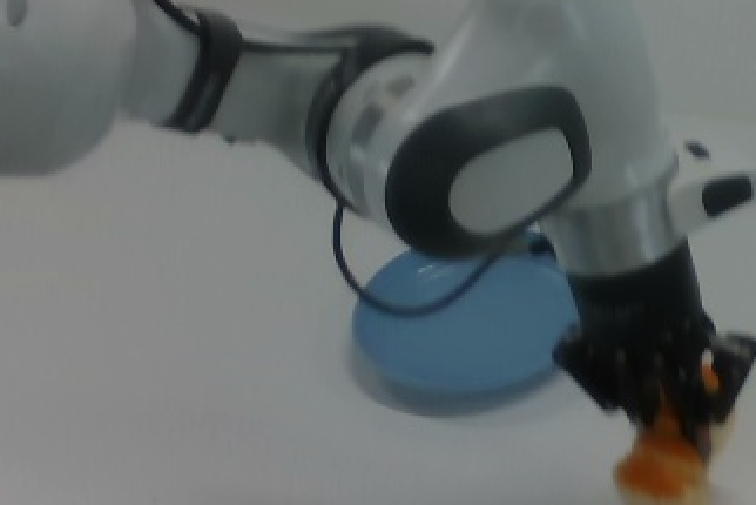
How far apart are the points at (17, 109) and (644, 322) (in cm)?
38.0
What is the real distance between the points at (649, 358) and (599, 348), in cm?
3.3
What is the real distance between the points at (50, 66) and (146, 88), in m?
0.135
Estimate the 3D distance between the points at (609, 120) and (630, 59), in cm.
3.4
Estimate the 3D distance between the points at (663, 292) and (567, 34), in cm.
17.5
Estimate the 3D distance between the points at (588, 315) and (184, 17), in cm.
28.4
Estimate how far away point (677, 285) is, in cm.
81.7
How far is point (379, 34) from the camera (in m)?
0.798
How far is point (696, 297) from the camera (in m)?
0.837
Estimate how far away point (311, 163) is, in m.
0.780
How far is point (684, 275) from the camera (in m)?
0.823
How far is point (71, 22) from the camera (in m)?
0.578
